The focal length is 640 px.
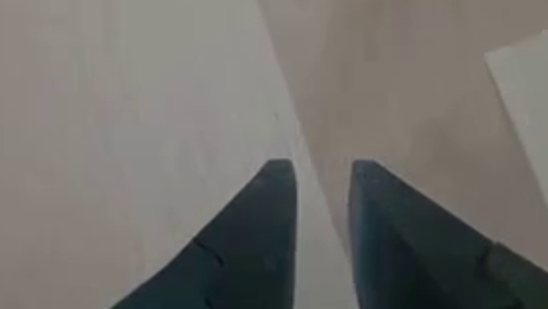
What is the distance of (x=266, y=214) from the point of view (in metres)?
0.083

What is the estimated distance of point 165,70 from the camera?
0.158m

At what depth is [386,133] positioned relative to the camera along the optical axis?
0.154 metres

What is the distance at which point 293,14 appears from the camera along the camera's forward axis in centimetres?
15.9

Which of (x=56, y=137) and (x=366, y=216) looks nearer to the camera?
(x=366, y=216)

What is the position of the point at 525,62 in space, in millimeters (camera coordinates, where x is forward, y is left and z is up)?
(155, -61, 22)

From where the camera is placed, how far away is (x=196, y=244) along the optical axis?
0.074 metres

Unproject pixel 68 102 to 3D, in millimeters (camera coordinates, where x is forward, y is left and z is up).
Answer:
(158, 51, 13)

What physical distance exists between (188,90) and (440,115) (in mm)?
61

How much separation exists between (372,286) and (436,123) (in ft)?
0.235

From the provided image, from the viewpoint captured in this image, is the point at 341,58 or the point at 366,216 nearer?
the point at 366,216

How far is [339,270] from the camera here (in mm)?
149

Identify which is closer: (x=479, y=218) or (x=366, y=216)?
(x=366, y=216)

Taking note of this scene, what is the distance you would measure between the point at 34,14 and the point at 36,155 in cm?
3.7

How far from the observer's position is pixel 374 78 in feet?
0.512

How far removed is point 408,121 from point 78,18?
8.7cm

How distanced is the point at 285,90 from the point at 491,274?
9.4cm

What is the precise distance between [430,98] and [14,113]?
10.2cm

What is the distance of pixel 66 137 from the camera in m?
0.156

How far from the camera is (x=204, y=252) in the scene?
0.072 metres

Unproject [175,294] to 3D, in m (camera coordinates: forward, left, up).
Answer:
(0.063, 0.010, -0.013)
